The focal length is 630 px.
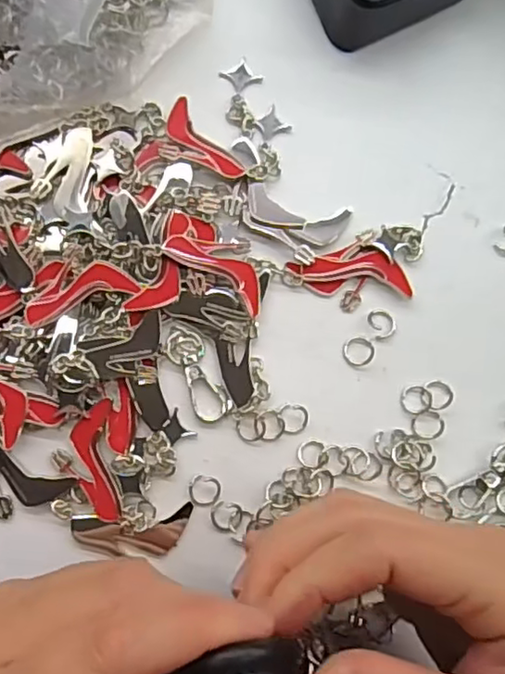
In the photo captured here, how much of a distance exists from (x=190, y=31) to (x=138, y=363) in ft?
0.50

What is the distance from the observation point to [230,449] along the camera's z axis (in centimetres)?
25.3

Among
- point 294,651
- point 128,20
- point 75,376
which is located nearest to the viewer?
point 294,651

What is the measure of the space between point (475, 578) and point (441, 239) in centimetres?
15.6

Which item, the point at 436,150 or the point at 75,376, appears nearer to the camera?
the point at 75,376

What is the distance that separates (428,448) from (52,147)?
200mm

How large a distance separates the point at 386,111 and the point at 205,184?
0.296ft

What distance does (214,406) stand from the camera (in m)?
0.25

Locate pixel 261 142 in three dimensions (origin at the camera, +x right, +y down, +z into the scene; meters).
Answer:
(0.003, -0.085, 0.278)

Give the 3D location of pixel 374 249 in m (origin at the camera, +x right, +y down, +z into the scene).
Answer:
(0.052, -0.037, 0.273)

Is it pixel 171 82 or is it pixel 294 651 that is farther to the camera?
pixel 171 82

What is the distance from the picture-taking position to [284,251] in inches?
10.65

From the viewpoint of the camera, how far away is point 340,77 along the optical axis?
0.953ft

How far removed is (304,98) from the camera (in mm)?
287

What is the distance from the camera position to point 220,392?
0.835 ft

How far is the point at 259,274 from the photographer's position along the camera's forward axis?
0.871 ft

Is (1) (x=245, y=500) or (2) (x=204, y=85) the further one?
(2) (x=204, y=85)

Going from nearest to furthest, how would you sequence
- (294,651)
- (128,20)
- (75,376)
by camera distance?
1. (294,651)
2. (75,376)
3. (128,20)

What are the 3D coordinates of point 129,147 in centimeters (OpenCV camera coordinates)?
(-5.3, -8.1, 26.8)

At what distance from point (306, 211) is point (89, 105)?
0.10 metres

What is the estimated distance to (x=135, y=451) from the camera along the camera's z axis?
0.807 ft

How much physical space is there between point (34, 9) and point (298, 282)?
6.34 inches

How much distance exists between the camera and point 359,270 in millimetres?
272
